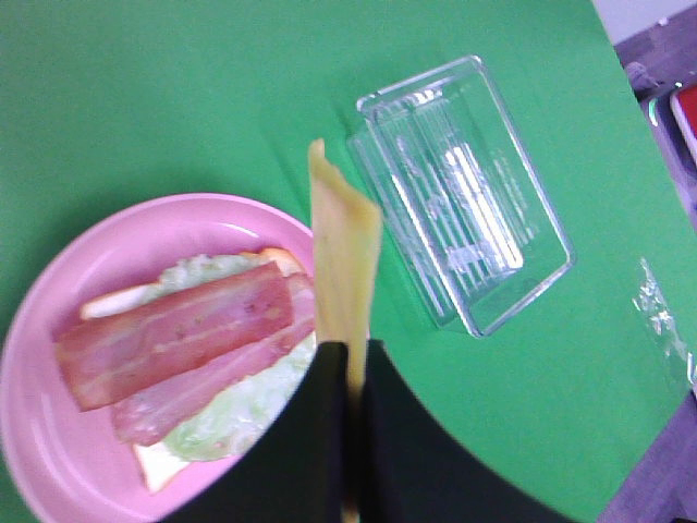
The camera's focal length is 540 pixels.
In this picture, how far from the camera is the pale green lettuce leaf near (219, 418)? Measure in centimeters.
=> Maybe 30.9 centimetres.
Please report the distance between the lens and the spot at pixel (547, 230). Measure in centimeters.
=> Close to 46.6 centimetres.
Where along the depth axis is the spot at pixel (427, 149), counting from the camera? Measure in centimeters.
=> Its depth is about 46.1 centimetres.
Hey, which is nearer the camera, the spot at pixel (679, 302) or the spot at pixel (267, 291)?
=> It looks like the spot at pixel (267, 291) is nearer.
How far is the spot at pixel (233, 174) from where the picture was taken? Measure in centimeters.
=> The camera is 36.9 centimetres from the spot at pixel (233, 174).
What's the depth of the spot at pixel (230, 470) in this frame? Measure in centimeters.
=> It's roughly 7.2 centimetres from the lens.
How far apart, point to point, are the spot at pixel (427, 149) and the pale green lettuce leaf near (219, 418)? Measure in centimeters.
=> They're about 27.4 centimetres apart.
